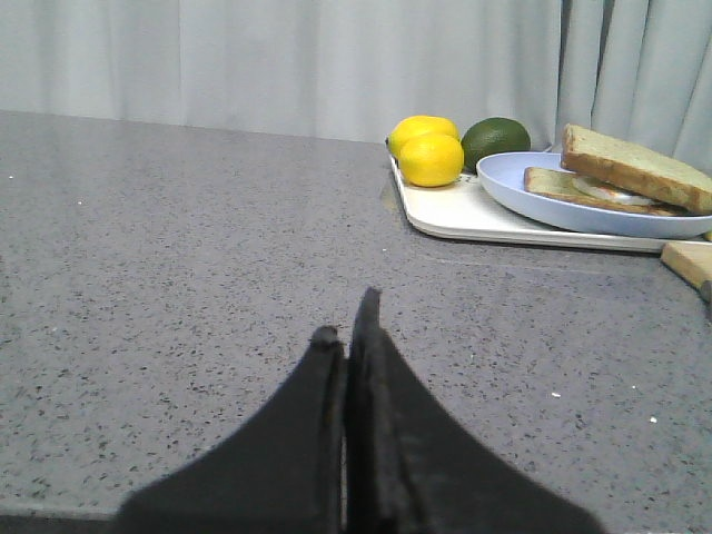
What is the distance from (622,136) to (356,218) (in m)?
0.51

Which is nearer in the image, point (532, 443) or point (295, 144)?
point (532, 443)

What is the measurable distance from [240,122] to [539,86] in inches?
16.41

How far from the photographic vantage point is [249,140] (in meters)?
0.73

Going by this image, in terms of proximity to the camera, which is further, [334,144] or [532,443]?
[334,144]

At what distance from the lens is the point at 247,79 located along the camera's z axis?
29.23 inches

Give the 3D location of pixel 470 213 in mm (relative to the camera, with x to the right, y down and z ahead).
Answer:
(108, -28, 520)

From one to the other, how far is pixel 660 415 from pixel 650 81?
2.105ft

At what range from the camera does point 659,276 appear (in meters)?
0.42

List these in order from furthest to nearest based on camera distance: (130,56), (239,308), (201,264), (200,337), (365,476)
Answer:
(130,56) → (201,264) → (239,308) → (200,337) → (365,476)

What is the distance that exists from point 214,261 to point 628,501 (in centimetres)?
27.3

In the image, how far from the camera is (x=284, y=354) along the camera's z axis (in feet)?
0.91

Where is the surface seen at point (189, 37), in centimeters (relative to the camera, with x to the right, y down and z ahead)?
(-21.8, -26.7, 71.6)

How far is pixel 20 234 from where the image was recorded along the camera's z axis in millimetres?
389

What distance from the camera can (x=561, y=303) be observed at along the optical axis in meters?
0.36

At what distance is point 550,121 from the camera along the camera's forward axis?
77.2 cm

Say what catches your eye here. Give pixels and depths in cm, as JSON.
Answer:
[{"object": "bread", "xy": [635, 167], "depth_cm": 47.4}]

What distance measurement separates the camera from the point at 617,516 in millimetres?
201
